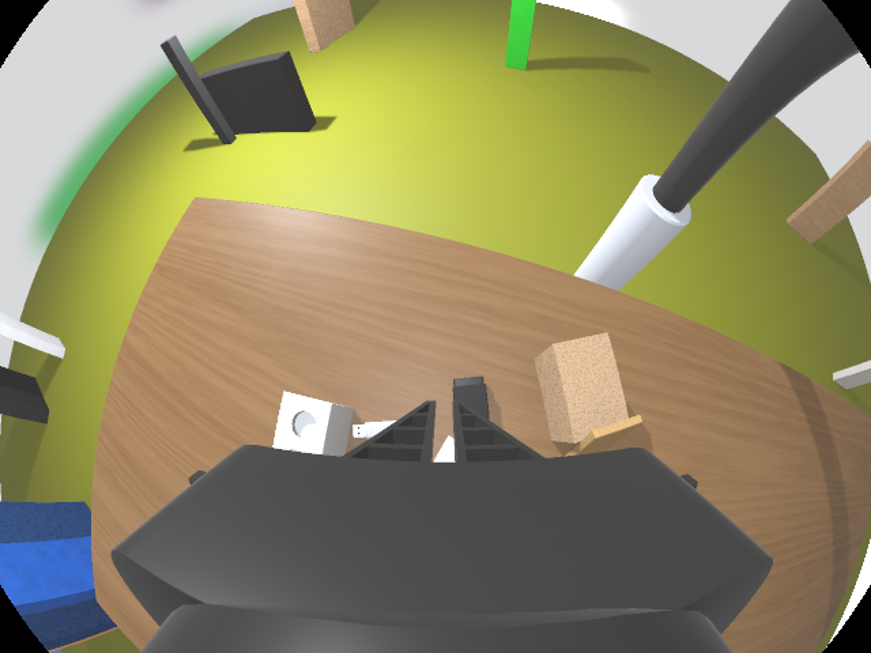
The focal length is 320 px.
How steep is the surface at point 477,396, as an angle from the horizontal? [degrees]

0 degrees.

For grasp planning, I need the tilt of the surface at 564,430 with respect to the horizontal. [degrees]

90 degrees.

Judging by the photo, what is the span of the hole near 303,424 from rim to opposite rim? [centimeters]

2.2 centimetres.

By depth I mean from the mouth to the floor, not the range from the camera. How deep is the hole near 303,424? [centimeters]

0.6 centimetres.

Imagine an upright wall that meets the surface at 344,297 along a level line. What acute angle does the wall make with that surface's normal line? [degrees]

0 degrees.

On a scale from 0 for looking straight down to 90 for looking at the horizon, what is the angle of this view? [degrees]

18 degrees.

